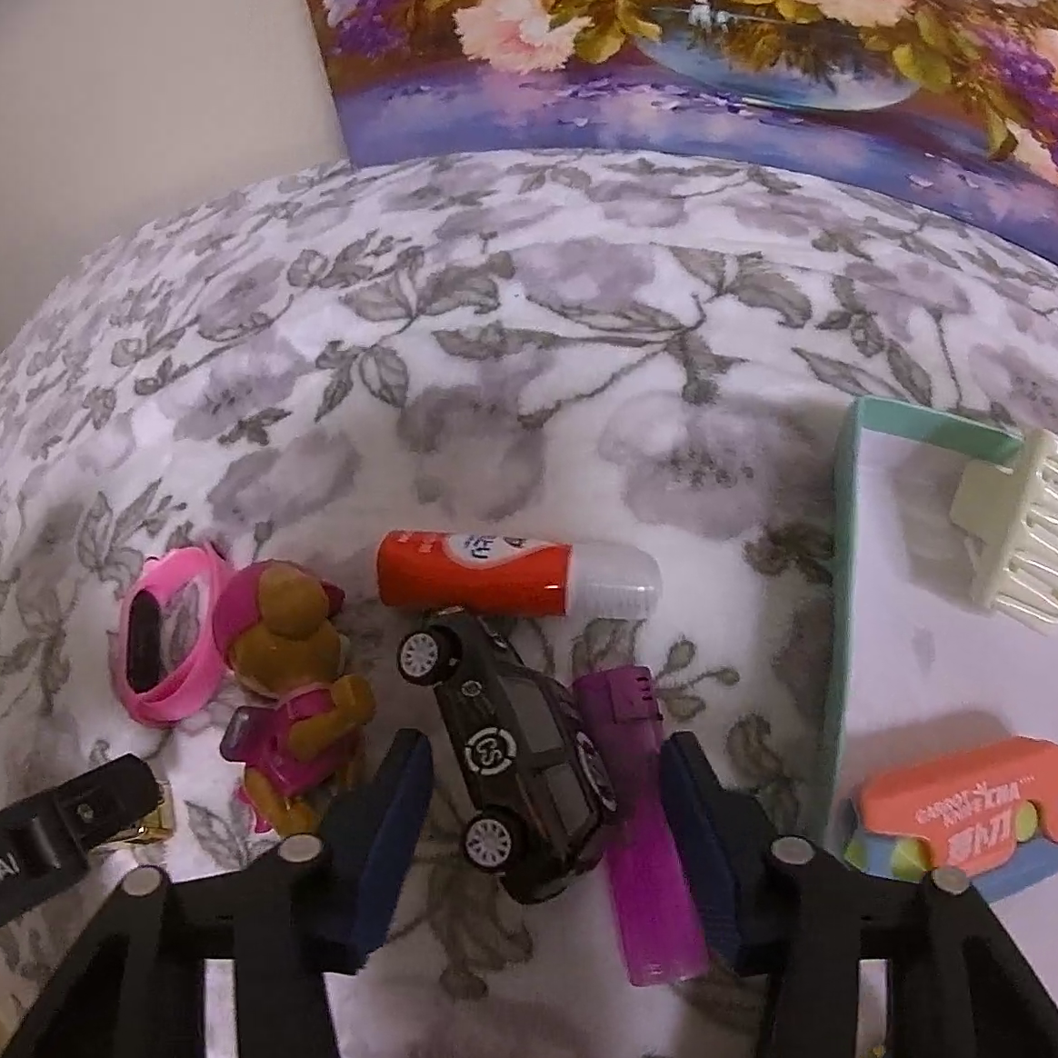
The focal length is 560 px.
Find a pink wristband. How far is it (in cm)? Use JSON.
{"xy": [167, 643], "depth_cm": 17.4}
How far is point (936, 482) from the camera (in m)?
0.15
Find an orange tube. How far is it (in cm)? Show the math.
Position in the image: (493, 573)
Edges: (376, 568), (661, 586)
Size in pixels = √((661 − 376)² + (586 − 568)²) = 286 px
True size ≈ 7.6 cm
Distance = focal length × true size ÷ size in pixels = 560 × 7.6 ÷ 286 = 14.9 cm
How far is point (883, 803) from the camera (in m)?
0.10
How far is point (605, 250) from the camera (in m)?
0.20
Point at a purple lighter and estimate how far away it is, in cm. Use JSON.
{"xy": [649, 845], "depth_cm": 12.1}
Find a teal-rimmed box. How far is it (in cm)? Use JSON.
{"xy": [843, 591], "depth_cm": 12.2}
